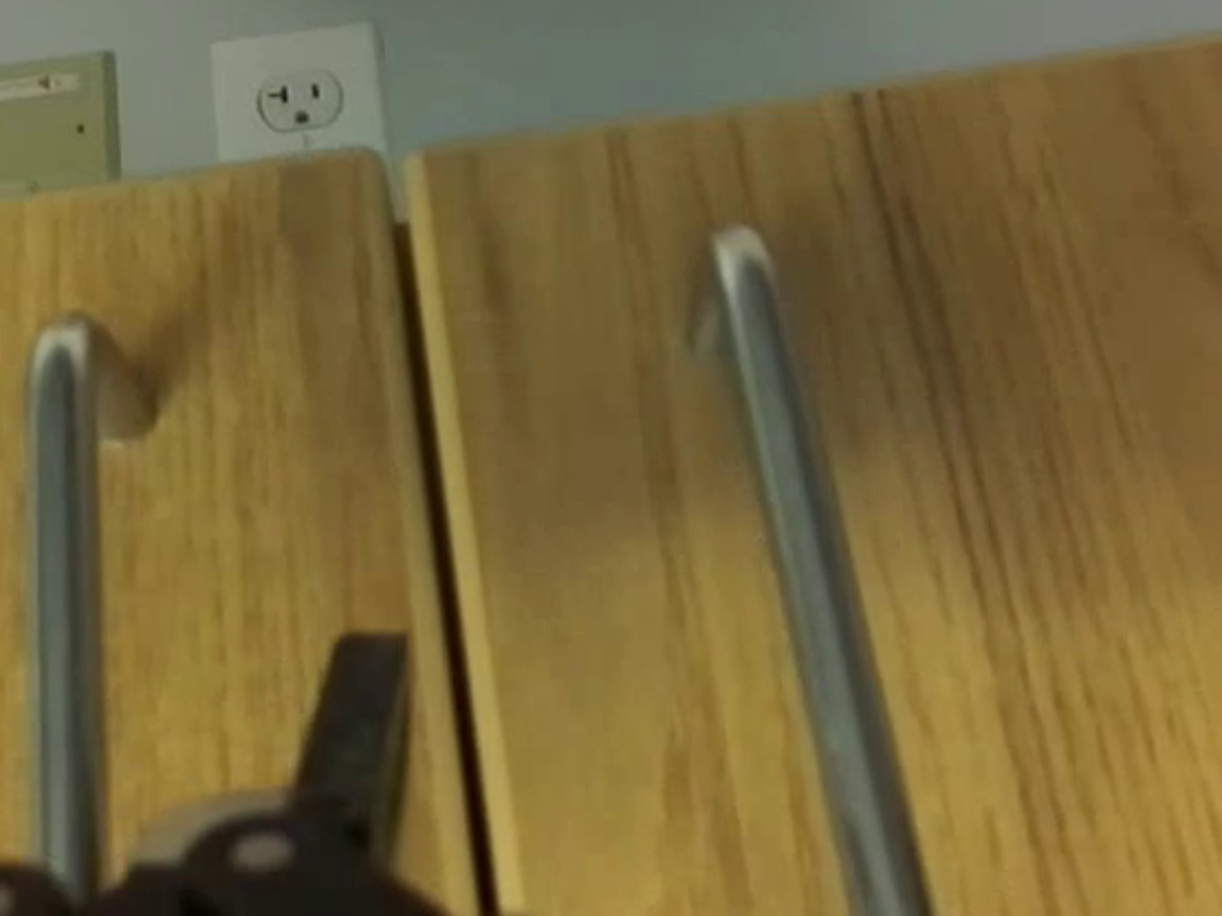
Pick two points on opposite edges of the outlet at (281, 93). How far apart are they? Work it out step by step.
True span ≈ 6.7 cm
Edges: (213, 98), (378, 86)
Apparent span = √((378 - 213)² + (98 - 86)²) = 165 px
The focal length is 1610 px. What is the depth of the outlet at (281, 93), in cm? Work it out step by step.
Distance from the camera = focal length · true span / apparent span = 1610 · 6.7 / 165 = 65.4 cm
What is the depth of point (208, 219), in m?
0.22
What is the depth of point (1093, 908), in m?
0.18
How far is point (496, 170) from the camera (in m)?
0.22
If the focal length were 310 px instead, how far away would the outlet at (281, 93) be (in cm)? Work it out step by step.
Distance from the camera = focal length · true span / apparent span = 310 · 6.7 / 165 = 12.6 cm
